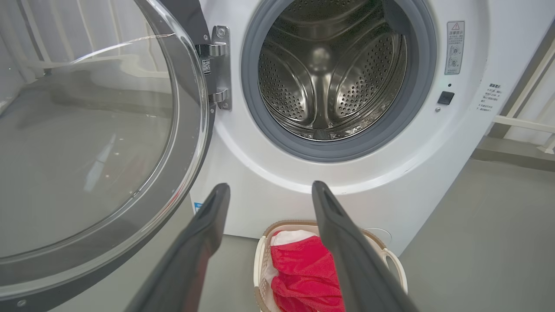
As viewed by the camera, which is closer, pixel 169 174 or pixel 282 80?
pixel 169 174

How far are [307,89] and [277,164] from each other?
35.4cm

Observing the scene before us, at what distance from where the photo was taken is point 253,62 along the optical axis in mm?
372

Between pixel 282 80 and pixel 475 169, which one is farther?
pixel 475 169

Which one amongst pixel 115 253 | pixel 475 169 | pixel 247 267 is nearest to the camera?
pixel 115 253

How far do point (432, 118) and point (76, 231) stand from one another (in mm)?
560

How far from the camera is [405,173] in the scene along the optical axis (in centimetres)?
44.2

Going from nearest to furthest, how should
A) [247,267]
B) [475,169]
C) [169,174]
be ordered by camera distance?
[169,174]
[247,267]
[475,169]

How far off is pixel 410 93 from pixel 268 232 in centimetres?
40.9

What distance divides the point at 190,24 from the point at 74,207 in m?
0.258

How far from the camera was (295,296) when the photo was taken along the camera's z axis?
1.372 feet

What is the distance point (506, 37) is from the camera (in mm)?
300

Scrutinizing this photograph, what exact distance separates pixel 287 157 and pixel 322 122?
1.109 feet

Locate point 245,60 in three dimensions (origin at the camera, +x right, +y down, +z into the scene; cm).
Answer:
(-5.5, -15.9, 37.3)

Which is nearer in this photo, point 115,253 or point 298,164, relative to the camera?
point 115,253

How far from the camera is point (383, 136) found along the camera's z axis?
425 millimetres

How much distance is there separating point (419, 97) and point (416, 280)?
1.626 ft

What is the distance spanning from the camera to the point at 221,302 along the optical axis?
1.578 ft

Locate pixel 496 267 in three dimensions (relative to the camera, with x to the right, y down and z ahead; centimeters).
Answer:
(66.1, 35.2, 59.9)

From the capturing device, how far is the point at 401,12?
0.319 meters

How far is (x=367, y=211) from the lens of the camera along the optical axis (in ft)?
1.665

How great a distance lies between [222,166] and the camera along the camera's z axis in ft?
1.582

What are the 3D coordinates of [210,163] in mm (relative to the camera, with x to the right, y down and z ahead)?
(-150, 28, 479)
